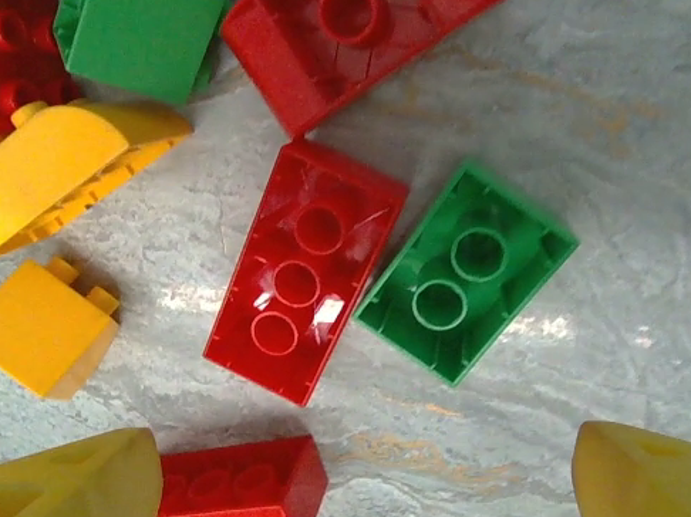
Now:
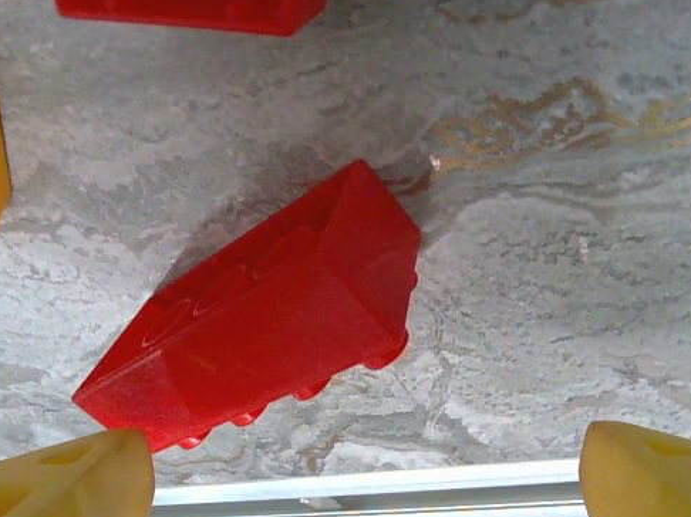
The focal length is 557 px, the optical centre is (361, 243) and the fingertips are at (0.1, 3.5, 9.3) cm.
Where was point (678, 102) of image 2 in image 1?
[471, 469]
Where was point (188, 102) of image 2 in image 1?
[229, 374]
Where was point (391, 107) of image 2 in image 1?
[335, 418]
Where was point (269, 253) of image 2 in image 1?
[245, 473]
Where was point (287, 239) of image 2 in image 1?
[258, 469]
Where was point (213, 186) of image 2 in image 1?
[222, 416]
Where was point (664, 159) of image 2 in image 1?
[459, 492]
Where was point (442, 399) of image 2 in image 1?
out of view
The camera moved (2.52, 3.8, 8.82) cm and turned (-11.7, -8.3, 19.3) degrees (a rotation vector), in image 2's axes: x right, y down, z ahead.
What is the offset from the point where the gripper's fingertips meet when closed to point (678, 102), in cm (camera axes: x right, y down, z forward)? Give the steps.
In image 1: (471, 469)
Lens distortion: small
Corrected for the turn = (471, 469) rotated by (11.7, 8.3, -19.3) degrees = (599, 293)
Disparity in y = 293 − 102 = 191 px
Pixels from centre = 293 − 243 = 50 px
Depth = (focal length × move down − pixels from centre × move ahead) / disparity = (557 × 3.8 − 50 × 8.82) / 191 = (2116.6 − 441) / 191 = 1675.6 / 191 = 8.8 cm
Right of the camera = (x − centre x) × depth / focal length = (678 − 361) × 8.8 / 557 = 5.0 cm
Down from the camera = (y − centre y) × depth / focal length = (102 − 243) × 8.8 / 557 = -2.2 cm
From the fingertips = (right, down, depth) − fingertips = (5.0, -2.2, 8.8) − (0.1, 3.5, 9.3) = (4.9, -5.7, -0.5) cm
Between the fingers? no
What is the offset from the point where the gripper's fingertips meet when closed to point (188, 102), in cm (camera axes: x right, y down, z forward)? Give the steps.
In image 1: (229, 374)
Lens distortion: small
Corrected for the turn = (229, 374) rotated by (11.7, 8.3, -19.3) degrees = (343, 280)
Disparity in y = 280 − 102 = 178 px
Pixels from centre = 280 − 243 = 37 px
Depth = (focal length × move down − pixels from centre × move ahead) / disparity = (557 × 3.8 − 37 × 8.82) / 178 = (2116.6 − 326.34) / 178 = 1790.26 / 178 = 10.1 cm
Right of the camera = (x − centre x) × depth / focal length = (188 − 361) × 10.1 / 557 = -3.1 cm
Down from the camera = (y − centre y) × depth / focal length = (102 − 243) × 10.1 / 557 = -2.6 cm
From the fingertips = (right, down, depth) − fingertips = (-3.1, -2.6, 10.1) − (0.1, 3.5, 9.3) = (-3.2, -6.1, 0.8) cm
Between the fingers? no
